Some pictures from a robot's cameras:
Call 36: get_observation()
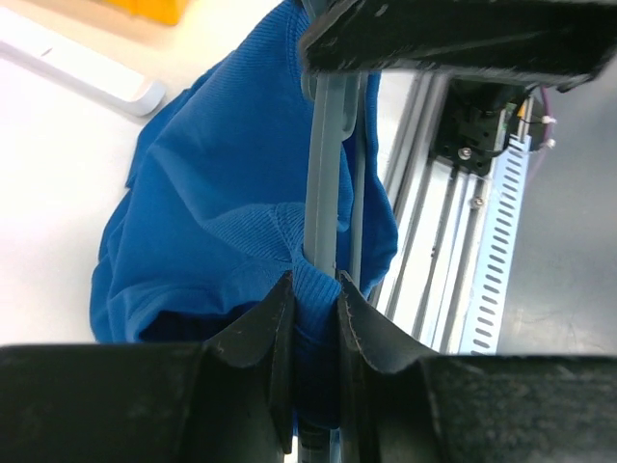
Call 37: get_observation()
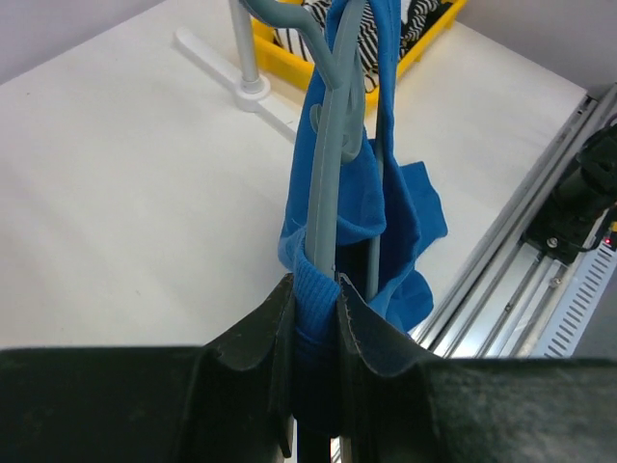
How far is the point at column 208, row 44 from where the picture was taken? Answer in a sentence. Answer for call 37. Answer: From the lens, the point at column 208, row 44 is about 0.648 m away.
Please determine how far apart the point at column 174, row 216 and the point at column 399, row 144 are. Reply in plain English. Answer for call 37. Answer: Straight-line distance, the point at column 174, row 216 to the point at column 399, row 144: 0.344 m.
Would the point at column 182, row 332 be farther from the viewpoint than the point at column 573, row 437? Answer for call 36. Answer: Yes.
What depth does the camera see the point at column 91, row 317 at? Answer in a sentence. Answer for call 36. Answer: The range from the camera to the point at column 91, row 317 is 0.268 m.
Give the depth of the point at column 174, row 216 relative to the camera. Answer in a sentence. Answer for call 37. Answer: From the lens, the point at column 174, row 216 is about 0.493 m away.
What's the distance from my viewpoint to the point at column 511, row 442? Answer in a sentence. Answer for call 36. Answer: From the lens, the point at column 511, row 442 is about 0.029 m away.
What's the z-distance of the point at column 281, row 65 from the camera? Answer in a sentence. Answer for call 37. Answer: From where the picture was taken, the point at column 281, row 65 is about 0.586 m away.
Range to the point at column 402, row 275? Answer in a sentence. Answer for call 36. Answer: The picture puts the point at column 402, row 275 at a depth of 0.360 m.
